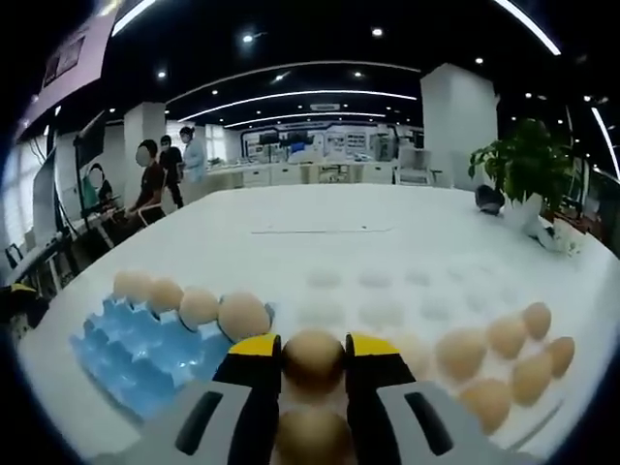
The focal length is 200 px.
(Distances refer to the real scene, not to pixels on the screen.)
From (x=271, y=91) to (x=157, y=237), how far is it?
5064 mm

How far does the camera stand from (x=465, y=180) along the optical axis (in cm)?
153.7

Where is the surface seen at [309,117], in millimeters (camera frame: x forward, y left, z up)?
(4979, 107, 3414)

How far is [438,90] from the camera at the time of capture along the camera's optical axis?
2242 mm

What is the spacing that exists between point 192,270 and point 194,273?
1.3cm

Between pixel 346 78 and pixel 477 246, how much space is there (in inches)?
185.95

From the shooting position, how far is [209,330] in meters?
0.14

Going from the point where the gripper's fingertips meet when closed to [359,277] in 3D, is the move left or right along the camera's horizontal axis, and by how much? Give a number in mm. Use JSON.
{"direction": "right", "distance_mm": 50}

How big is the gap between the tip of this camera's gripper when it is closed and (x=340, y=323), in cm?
7.2

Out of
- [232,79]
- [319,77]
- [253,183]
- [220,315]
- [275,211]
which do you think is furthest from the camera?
[319,77]

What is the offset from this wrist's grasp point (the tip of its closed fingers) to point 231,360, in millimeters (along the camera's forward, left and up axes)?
(-56, 47, 3)

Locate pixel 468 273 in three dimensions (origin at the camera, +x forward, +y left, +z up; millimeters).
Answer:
(243, -236, -51)

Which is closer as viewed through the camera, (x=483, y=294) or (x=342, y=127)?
(x=483, y=294)

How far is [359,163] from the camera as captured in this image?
99.31 inches

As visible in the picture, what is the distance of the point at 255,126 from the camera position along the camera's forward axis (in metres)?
5.11

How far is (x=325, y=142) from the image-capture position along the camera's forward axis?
505.1cm

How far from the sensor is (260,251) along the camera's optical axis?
0.34 metres

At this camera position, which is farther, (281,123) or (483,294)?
(281,123)

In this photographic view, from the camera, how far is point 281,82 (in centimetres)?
357.1

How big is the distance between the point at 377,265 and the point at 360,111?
19.484 feet

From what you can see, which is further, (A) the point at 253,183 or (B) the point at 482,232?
(A) the point at 253,183

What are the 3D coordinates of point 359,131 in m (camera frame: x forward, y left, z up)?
(4.778, -1.233, 2.883)

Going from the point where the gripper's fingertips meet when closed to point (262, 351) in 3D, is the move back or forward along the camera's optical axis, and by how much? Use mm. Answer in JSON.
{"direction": "back", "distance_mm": 44}

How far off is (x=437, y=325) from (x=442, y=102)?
12.185 ft

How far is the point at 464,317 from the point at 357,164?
2634mm

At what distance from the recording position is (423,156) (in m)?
2.43

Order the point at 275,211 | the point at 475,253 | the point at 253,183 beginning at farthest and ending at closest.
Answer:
the point at 253,183
the point at 275,211
the point at 475,253
